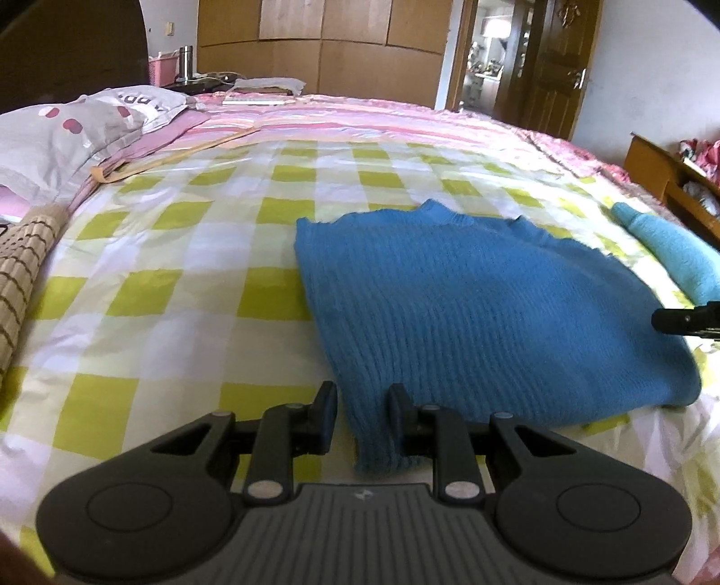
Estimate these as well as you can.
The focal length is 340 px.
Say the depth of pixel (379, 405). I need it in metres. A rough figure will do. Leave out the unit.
0.15
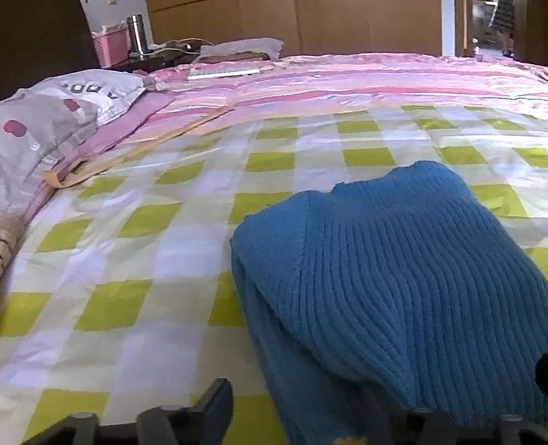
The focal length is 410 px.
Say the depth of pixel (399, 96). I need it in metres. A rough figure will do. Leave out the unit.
0.72
